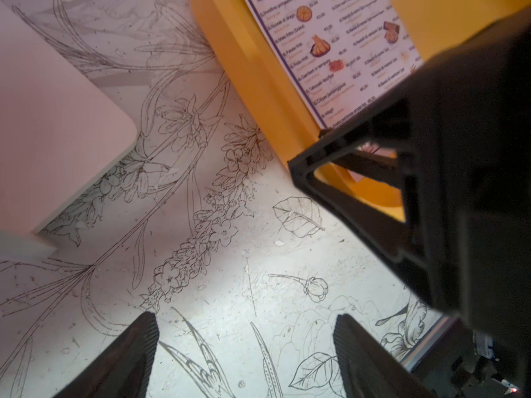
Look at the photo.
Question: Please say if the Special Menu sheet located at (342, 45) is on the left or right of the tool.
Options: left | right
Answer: right

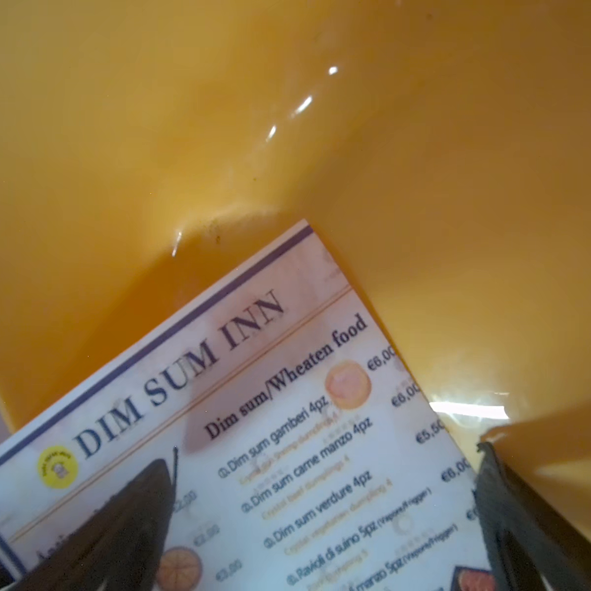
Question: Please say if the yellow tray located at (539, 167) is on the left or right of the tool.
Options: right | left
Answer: right

